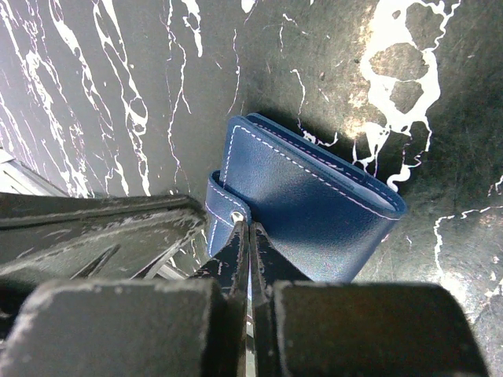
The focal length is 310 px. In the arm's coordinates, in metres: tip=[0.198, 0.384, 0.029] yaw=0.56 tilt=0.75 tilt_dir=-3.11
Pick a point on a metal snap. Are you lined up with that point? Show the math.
Metal snap: pixel (236, 216)
Spot straight below the gripper: (273, 214)
Gap right in the picture ≈ -0.008 m
Gap up in the picture ≈ 0.005 m
Picture right, in the arm's axes = (cos(yaw), sin(yaw)) = (cos(0.56), sin(0.56)) = (0.847, 0.531)
Picture up, in the arm's axes = (-sin(yaw), cos(yaw)) = (-0.531, 0.847)
Move = gap right × picture right + gap up × picture up = -0.008 × (0.847, 0.531) + 0.005 × (-0.531, 0.847) = (-0.009, 0.000) m
Goal = tip + move = (0.198, 0.384) + (-0.009, 0.000) = (0.189, 0.384) m
Distance to move = √((-0.009)² + 0.000²) = 0.009 m
Lined up (within 0.02 m)? 0.009 < 0.02, so yes
